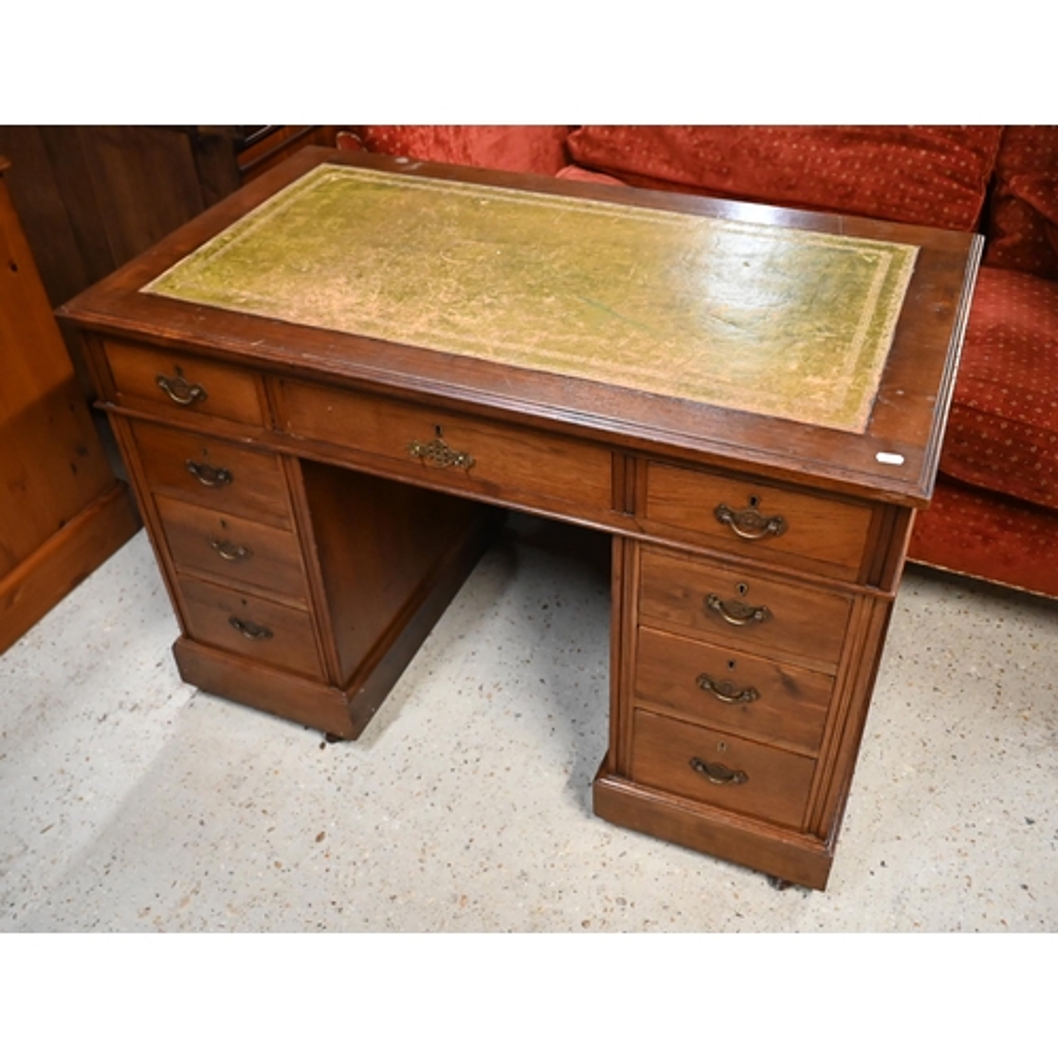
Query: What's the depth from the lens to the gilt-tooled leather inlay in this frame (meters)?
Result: 2.22 m.
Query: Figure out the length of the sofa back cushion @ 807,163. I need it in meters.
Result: 0.75 m.
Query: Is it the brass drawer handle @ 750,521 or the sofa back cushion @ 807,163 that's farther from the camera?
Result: The sofa back cushion.
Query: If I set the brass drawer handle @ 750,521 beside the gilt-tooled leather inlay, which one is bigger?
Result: The gilt-tooled leather inlay.
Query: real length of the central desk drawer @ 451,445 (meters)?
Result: 0.45 m.
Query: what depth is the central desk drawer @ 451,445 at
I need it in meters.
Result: 2.13 m.
